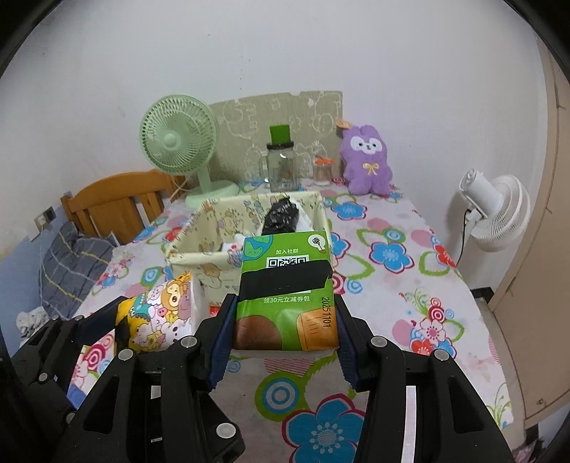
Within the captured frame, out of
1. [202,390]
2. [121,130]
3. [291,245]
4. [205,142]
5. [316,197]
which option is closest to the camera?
[202,390]

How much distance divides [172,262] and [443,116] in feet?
2.73

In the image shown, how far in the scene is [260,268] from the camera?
0.12 metres

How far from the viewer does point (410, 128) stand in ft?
1.77

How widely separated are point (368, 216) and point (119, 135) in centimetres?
93.9

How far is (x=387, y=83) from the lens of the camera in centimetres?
47.1

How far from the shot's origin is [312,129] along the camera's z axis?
59.6 centimetres

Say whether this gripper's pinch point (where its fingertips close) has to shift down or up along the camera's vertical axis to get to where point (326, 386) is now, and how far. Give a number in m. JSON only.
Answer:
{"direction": "down", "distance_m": 0.109}

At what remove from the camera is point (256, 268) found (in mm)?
120

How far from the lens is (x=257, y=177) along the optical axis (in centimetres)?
70.6

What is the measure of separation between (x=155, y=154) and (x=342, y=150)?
0.50m

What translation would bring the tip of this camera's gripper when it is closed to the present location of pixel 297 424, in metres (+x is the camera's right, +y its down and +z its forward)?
(0.013, 0.135, 0.028)

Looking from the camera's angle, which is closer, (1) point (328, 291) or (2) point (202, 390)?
(2) point (202, 390)

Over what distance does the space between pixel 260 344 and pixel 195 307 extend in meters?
0.04

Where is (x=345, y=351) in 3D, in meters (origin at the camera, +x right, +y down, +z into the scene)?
(0.026, 0.045, 0.081)

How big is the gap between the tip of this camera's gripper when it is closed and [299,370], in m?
0.13

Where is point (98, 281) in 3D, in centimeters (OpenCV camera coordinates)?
(-40.6, 8.3, 34.9)

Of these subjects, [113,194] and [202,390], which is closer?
[202,390]

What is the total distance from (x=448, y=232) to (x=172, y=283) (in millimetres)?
974

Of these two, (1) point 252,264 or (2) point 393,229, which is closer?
(1) point 252,264

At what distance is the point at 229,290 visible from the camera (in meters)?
0.26

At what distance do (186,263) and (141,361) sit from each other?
17.7 centimetres

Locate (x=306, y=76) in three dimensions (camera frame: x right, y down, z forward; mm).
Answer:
(66, -487, 497)

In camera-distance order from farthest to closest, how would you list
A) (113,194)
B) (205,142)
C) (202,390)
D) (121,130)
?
(113,194) → (121,130) → (205,142) → (202,390)

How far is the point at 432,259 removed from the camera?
1.042 feet

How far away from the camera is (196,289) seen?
0.12m

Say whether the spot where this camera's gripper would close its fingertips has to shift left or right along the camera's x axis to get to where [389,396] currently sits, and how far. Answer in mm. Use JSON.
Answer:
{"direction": "right", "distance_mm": 30}
